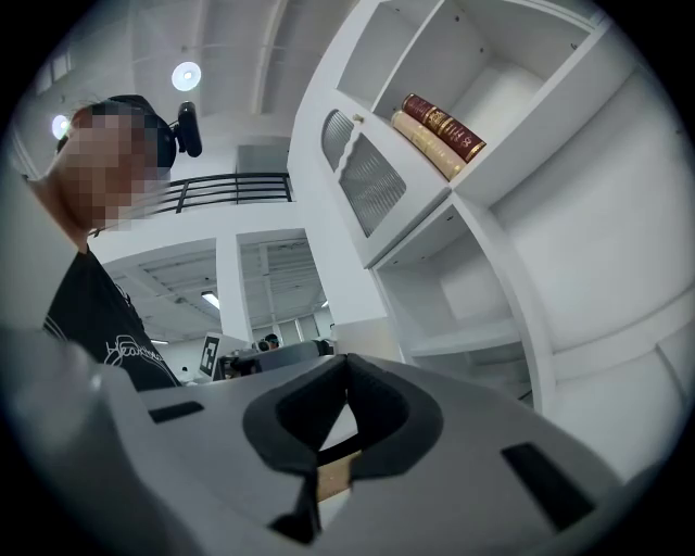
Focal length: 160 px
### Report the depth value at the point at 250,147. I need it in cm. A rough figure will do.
It's 254 cm away.

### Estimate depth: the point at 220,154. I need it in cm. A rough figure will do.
Roughly 228 cm from the viewpoint.

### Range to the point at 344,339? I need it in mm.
About 189 mm.

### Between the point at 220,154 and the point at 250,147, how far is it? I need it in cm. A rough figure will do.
61 cm

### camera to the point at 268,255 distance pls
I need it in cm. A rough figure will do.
It's about 231 cm away.

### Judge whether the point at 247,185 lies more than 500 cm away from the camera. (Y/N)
N

